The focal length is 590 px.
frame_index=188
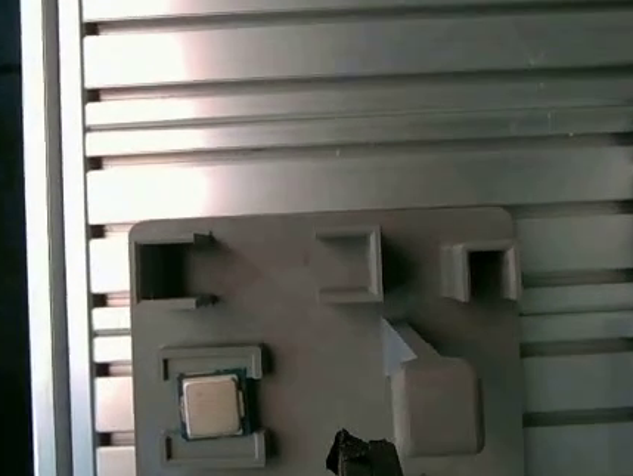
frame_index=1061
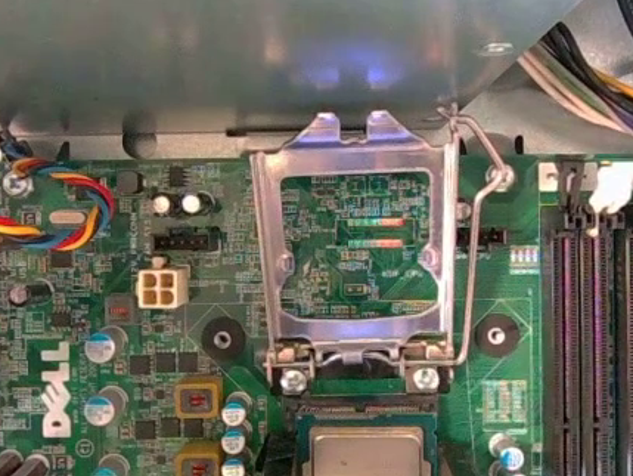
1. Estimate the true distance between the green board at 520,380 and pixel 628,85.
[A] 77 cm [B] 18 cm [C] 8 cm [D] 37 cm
C
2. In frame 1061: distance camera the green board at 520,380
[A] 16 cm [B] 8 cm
A
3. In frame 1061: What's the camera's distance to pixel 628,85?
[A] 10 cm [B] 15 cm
B
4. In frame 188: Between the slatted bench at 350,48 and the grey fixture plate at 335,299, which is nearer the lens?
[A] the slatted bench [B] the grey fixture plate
B
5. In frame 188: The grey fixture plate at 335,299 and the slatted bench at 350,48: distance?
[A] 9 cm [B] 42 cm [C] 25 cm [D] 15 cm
D
